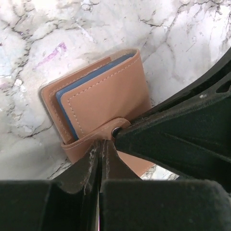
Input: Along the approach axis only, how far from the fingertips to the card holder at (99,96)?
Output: 2.1 cm
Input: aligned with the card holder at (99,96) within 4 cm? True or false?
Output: true
